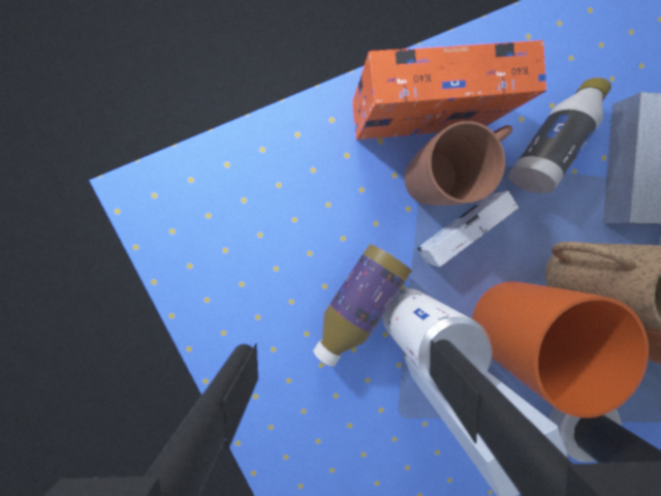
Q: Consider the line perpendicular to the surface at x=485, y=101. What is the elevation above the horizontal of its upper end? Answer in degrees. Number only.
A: 0
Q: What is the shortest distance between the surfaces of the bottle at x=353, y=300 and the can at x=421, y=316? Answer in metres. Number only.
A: 0.005
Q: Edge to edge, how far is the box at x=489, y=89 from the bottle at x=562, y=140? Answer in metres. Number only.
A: 0.052
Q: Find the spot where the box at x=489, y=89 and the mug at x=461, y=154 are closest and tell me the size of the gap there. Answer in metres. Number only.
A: 0.015
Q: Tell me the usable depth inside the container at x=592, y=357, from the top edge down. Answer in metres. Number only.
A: 0.102
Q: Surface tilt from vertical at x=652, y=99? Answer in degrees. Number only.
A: 90
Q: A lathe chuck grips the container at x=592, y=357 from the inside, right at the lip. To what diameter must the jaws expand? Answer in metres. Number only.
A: 0.112
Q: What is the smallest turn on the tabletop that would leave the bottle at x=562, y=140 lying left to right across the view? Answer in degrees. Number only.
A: 55
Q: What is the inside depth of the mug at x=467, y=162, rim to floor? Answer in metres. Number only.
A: 0.075
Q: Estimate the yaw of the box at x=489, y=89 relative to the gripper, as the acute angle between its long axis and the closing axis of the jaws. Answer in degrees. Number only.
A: 6
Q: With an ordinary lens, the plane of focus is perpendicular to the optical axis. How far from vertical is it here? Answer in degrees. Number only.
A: 84
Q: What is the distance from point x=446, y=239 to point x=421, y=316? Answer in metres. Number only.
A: 0.107
